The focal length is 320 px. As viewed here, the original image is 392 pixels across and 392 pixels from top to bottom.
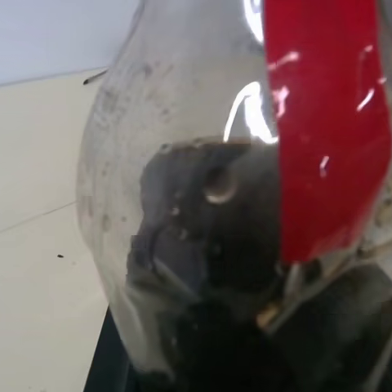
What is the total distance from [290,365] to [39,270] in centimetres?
15.6

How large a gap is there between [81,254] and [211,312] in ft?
0.476

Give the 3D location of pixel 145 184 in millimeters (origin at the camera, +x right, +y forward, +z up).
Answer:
(-30, 197, 7)

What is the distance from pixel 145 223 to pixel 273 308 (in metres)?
0.102

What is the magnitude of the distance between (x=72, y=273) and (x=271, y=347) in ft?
0.467

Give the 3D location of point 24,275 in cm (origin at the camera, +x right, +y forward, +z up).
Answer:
(-9.3, 17.5, -4.3)

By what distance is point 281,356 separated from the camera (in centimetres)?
6.1

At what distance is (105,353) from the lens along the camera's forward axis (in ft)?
0.218

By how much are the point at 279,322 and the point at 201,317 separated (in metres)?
0.022

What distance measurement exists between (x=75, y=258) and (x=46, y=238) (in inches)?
1.12

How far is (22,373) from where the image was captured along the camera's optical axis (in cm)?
13.0

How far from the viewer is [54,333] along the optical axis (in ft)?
0.477

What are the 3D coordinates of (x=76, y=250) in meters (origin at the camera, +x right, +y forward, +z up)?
(-0.071, 0.191, -0.032)

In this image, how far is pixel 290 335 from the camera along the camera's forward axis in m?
0.069

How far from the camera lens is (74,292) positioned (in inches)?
6.52

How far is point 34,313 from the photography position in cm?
15.4

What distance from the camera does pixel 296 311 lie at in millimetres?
79

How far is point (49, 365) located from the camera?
0.133 meters
